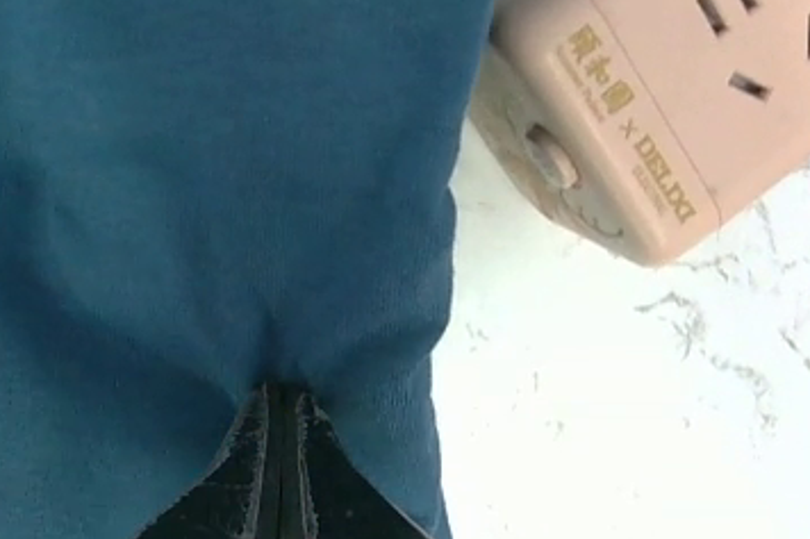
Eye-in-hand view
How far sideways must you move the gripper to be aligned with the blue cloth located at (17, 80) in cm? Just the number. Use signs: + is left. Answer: 5
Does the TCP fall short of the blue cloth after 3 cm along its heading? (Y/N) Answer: Y
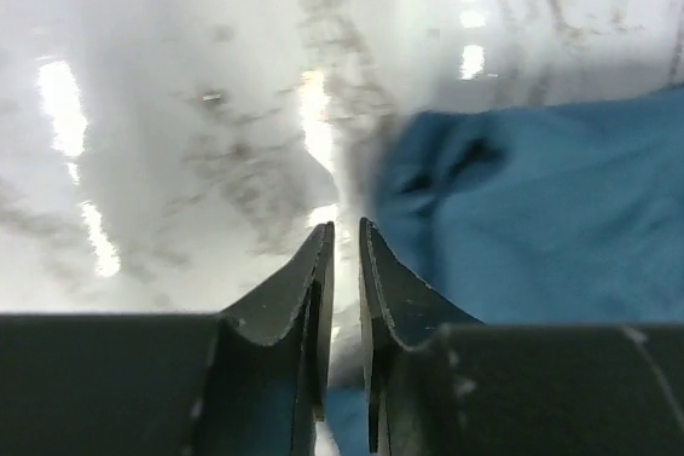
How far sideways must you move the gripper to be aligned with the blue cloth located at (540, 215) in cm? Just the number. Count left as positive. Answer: -7
